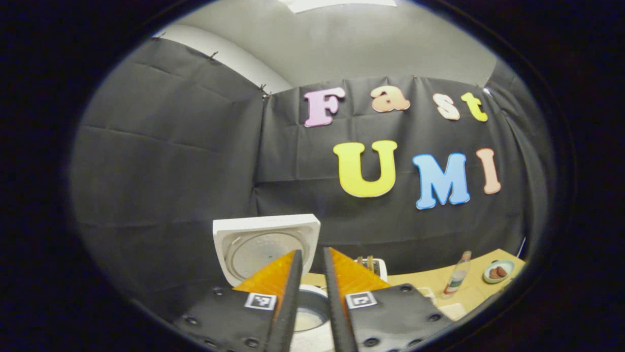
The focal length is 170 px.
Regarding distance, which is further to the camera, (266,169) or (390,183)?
(266,169)

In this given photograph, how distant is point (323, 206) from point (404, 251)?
0.536 metres

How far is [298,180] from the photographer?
94.9cm

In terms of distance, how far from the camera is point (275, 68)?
90.49 inches

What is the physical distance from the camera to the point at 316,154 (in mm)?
949

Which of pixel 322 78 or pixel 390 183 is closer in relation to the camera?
pixel 390 183

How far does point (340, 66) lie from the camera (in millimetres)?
2058

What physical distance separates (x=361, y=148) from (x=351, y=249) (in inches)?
24.37

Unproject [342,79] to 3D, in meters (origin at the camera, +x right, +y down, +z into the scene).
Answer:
(0.236, -0.844, 1.028)

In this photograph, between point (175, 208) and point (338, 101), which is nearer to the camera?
point (175, 208)

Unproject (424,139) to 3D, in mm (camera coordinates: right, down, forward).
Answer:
(626, -232, 733)

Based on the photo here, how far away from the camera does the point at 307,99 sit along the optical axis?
108.9 cm

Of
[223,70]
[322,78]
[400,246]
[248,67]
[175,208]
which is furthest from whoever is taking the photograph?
[322,78]

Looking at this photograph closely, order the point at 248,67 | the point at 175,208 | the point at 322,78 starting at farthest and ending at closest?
the point at 322,78 → the point at 248,67 → the point at 175,208

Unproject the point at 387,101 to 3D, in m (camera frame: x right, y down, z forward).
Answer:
(0.475, -0.533, 0.847)

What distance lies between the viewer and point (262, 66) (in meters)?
2.128

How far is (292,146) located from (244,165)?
34.6 centimetres

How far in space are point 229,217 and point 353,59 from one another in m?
2.756

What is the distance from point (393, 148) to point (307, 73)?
2581mm

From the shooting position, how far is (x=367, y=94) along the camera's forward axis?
0.920 m

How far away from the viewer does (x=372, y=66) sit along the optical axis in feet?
6.127

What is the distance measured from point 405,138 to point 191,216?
121.0 centimetres

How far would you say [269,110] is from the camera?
3.993 ft
